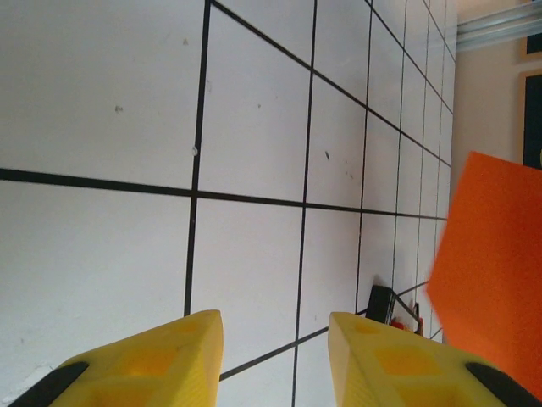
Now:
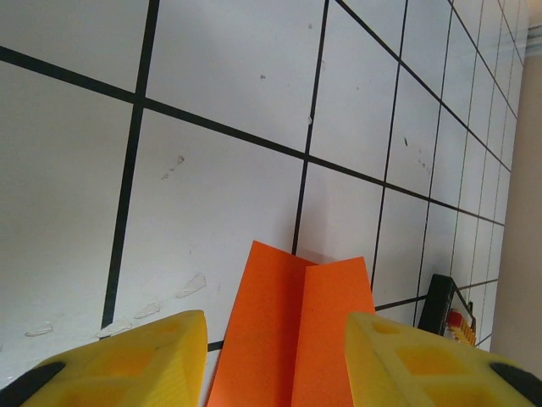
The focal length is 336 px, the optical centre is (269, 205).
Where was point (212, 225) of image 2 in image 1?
[58, 301]
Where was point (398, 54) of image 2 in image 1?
[309, 63]
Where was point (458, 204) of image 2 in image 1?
[396, 209]
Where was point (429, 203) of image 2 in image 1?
[362, 214]
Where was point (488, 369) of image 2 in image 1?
on the gripper
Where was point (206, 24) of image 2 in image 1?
[15, 51]
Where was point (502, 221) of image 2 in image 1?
[445, 216]
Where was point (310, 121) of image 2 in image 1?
[195, 152]
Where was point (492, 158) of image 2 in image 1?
[430, 156]
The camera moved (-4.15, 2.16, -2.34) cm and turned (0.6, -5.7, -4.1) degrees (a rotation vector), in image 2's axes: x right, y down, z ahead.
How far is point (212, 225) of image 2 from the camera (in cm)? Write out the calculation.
Match in image 1: (58, 301)
Lens distortion: small
Corrected for the turn = (58, 301) rotated by (-0.6, 5.7, 4.1) degrees = (96, 286)
Disparity in x = 96 - 212 = -116 px
Pixels from centre = 96 - 269 = -173 px
Depth = (focal length * move right - pixels from centre * move ahead) / disparity = (336 * (-4.15) - (-173) * (-2.34)) / (-116) = (-1394.4 - 404.82) / (-116) = -1799.22 / (-116) = 15.5 cm
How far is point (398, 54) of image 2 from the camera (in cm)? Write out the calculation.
Match in image 1: (309, 63)
Lens distortion: small
Corrected for the turn = (309, 63) rotated by (-0.6, 5.7, 4.1) degrees = (353, 69)
Disparity in x = 353 - 398 = -45 px
Pixels from centre = 353 - 269 = 84 px
Depth = (focal length * move right - pixels from centre * move ahead) / disparity = (336 * (-4.15) - 84 * (-2.34)) / (-45) = (-1394.4 - (-196.56)) / (-45) = -1197.84 / (-45) = 26.6 cm
